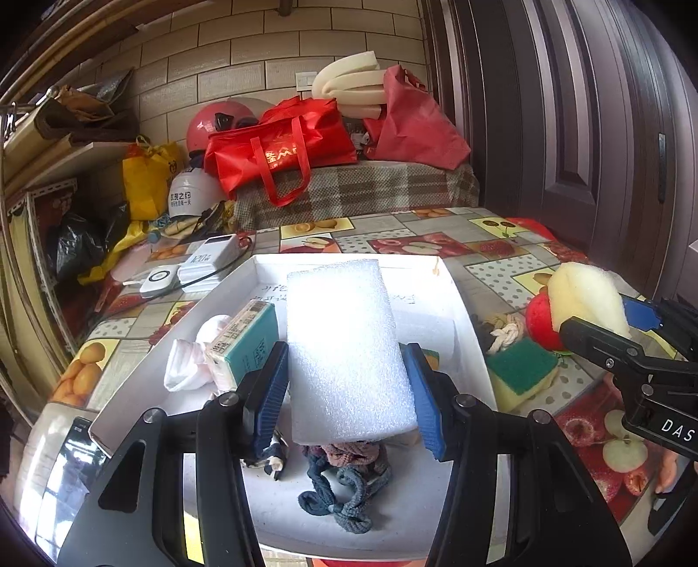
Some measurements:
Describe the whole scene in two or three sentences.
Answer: A gripper holds a white foam block above a shallow white tray containing a teal and white box, knotted rope and other small items. The tray sits on a table with a colourful food-patterned cover, and another gripper at the right holds a red and cream object. Red bags and helmets are piled at the back, against a tiled wall and beside a dark panelled door.
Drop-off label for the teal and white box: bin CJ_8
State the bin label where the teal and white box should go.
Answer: CJ_8
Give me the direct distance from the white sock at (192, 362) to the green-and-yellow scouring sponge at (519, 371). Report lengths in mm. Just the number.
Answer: 238
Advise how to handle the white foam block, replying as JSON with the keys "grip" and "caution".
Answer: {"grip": "hold it lightly by its two opposite sides", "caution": "avoid squeezing hard, as foam can dent or crumble"}
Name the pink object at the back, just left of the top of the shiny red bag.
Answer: A pink helmet
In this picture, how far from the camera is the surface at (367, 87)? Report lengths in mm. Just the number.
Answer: 639
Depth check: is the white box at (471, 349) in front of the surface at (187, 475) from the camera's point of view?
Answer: no
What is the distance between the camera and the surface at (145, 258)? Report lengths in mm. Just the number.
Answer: 618
